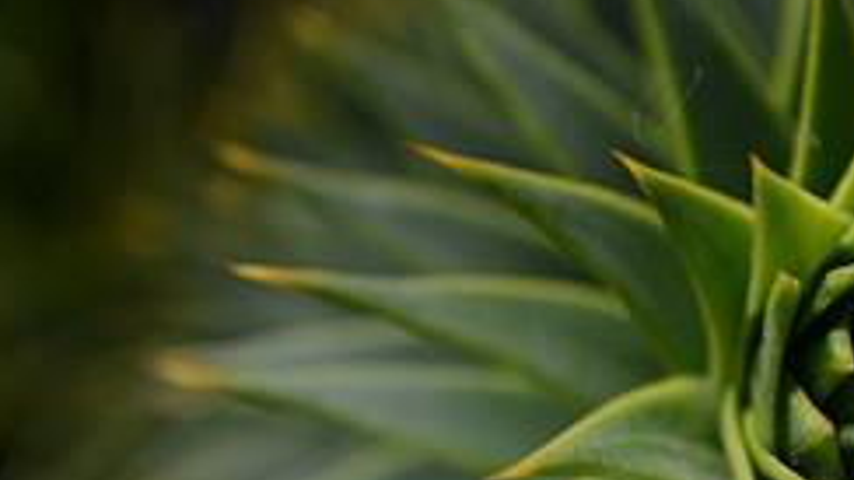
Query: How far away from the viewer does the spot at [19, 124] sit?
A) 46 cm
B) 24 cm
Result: A
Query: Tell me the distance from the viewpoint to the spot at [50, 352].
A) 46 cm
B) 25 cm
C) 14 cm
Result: A
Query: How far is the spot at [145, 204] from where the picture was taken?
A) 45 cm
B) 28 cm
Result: A
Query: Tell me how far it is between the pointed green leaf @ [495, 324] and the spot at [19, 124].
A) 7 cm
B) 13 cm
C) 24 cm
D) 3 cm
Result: B
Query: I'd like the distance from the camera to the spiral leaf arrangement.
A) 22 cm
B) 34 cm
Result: B
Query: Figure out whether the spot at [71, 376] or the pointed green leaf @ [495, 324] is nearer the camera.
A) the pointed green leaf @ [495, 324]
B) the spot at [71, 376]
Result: A
